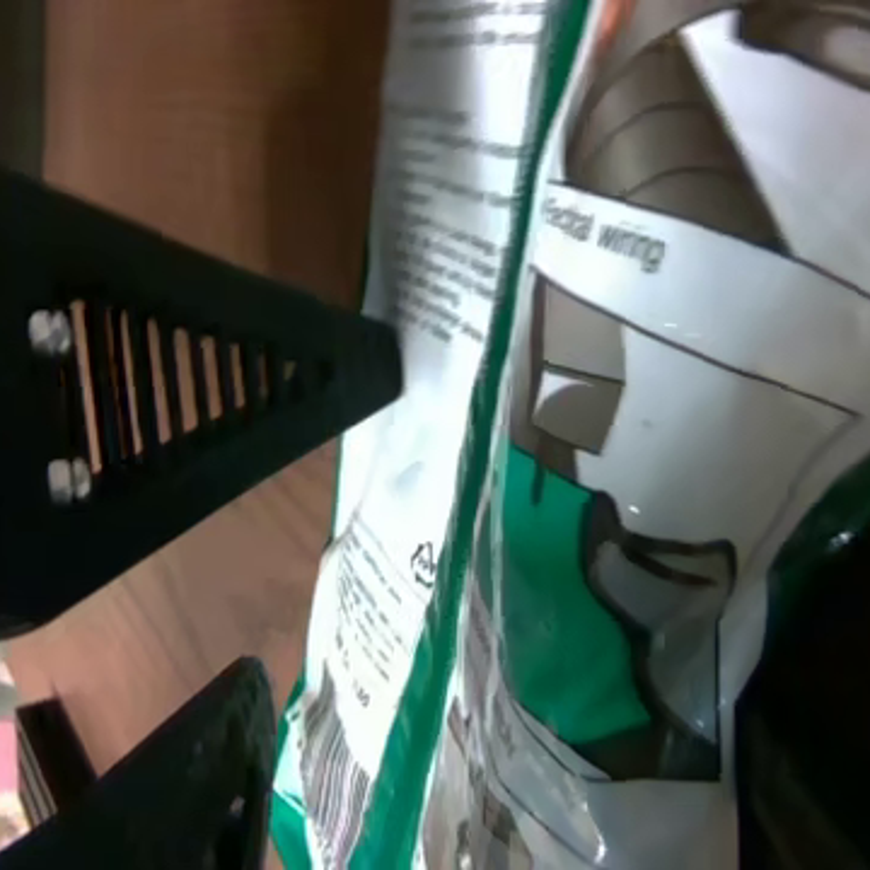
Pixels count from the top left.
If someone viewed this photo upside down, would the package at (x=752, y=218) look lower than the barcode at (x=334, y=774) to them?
yes

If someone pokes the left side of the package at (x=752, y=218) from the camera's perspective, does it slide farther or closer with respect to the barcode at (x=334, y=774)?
farther

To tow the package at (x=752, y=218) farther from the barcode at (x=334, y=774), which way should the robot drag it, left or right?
right

